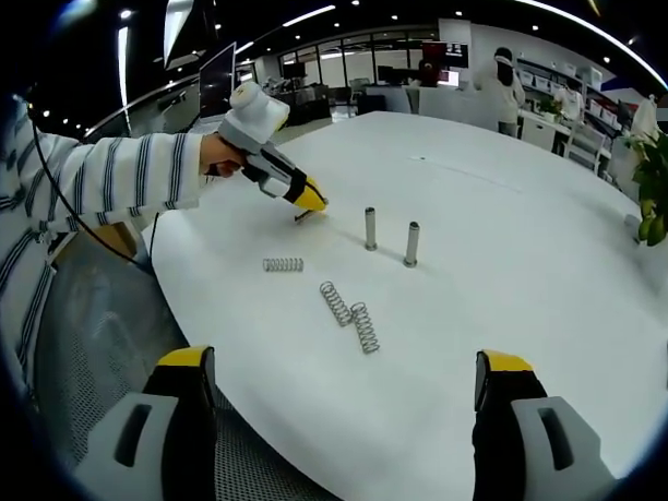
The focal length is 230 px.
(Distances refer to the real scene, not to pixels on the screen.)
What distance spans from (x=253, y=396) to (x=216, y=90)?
31.53 inches

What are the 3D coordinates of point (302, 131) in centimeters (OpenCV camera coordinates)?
(-56.6, -212.7, 373.7)

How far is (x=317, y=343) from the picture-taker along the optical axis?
213 millimetres

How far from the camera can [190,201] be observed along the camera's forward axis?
254mm

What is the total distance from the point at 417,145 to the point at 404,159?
0.444ft

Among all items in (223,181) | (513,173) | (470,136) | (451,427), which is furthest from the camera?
(470,136)

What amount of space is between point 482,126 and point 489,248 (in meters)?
1.082

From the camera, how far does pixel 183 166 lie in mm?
233

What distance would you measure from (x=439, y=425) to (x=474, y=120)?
4.333 ft

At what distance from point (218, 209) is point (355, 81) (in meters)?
5.095

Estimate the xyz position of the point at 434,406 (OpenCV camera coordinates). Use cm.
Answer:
(8.4, 13.2, 14.9)

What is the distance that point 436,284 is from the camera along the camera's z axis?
0.244 metres

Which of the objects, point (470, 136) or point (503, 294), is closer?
point (503, 294)

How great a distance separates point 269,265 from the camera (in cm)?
29.6

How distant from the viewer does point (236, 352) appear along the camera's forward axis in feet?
0.696

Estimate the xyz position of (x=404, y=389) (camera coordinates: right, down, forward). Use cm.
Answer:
(6.0, 11.9, 16.7)

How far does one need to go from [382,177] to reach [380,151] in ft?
0.570

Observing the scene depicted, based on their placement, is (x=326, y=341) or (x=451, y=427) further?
(x=326, y=341)

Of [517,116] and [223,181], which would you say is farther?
[517,116]

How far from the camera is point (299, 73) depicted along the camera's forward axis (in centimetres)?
388.1

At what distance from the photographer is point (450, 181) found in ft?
1.364

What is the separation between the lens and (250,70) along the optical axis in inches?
162.95

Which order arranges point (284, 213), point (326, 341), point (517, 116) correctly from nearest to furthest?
1. point (326, 341)
2. point (284, 213)
3. point (517, 116)
